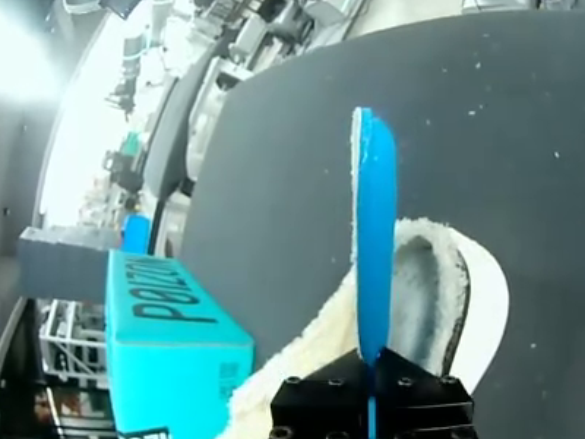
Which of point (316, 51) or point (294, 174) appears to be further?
point (316, 51)

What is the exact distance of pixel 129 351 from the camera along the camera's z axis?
9.27 inches

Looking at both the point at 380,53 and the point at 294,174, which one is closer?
the point at 380,53

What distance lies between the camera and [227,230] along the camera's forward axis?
437mm

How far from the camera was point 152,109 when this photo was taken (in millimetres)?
4235

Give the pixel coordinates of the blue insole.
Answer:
(375, 234)

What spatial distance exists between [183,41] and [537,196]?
513.6cm

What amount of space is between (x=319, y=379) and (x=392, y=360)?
2.6cm

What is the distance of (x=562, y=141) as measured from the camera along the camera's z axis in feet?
0.383

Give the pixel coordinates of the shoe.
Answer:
[457, 306]

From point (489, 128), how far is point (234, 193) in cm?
35.2

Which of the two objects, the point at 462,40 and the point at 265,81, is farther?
the point at 265,81

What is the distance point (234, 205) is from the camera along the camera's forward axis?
43.2 cm

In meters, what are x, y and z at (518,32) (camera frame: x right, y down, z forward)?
(0.147, -0.141, 0.146)

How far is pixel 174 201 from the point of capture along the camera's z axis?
124.5 cm

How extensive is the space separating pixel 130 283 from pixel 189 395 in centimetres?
19.4

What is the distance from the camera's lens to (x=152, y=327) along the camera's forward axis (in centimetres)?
28.1

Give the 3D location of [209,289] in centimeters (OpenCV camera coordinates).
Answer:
(-12.9, 10.1, 45.2)

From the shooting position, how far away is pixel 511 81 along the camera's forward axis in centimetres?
14.8
